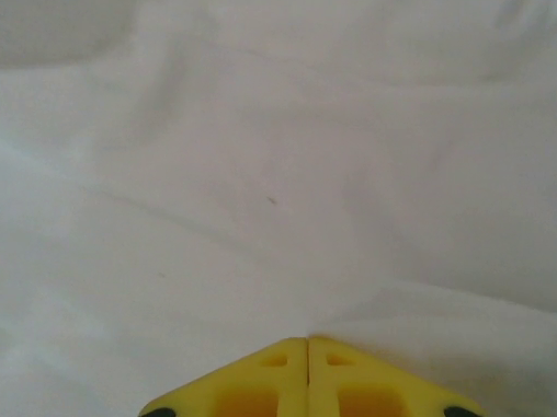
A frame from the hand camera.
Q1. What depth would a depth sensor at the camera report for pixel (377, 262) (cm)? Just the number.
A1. 14.6

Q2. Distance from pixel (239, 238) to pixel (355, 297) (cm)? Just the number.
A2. 4.8

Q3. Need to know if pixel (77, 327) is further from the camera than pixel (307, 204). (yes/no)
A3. Yes

